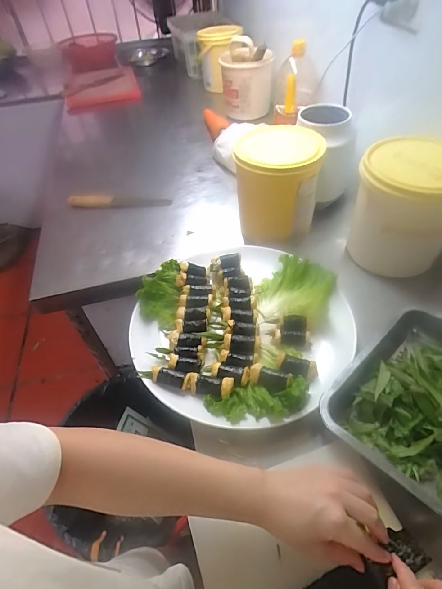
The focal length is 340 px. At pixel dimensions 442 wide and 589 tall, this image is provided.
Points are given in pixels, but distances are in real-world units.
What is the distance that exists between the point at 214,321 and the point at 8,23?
179.9cm

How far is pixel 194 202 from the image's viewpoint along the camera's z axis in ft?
2.927

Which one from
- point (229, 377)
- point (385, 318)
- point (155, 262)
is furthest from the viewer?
point (155, 262)

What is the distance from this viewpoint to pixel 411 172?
498 millimetres

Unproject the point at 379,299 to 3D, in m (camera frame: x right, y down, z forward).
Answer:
(0.266, 0.009, 0.572)

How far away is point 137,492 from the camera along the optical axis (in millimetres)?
310

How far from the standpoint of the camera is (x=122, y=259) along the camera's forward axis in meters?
0.750

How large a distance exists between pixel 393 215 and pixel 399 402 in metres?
0.279

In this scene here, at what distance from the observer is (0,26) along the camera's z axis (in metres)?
1.542

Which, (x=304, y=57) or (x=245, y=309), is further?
(x=304, y=57)

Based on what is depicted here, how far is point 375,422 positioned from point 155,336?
0.335m

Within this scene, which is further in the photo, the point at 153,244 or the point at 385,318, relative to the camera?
the point at 153,244

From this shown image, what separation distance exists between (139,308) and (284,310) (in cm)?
23.6

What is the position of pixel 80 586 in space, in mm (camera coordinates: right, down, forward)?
(-87, 182, 212)

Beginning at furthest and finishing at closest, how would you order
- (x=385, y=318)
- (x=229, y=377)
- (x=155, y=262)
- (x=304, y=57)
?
(x=304, y=57) → (x=155, y=262) → (x=385, y=318) → (x=229, y=377)

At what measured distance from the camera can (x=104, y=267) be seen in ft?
2.393

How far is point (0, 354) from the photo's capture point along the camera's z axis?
158.2 cm

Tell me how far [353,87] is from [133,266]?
662mm

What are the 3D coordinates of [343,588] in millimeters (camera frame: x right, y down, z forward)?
(120, 290, 337)

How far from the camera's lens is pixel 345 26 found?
836 mm

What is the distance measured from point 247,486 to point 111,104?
4.657ft

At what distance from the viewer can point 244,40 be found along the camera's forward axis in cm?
103.8

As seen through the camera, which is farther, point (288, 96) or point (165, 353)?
point (288, 96)
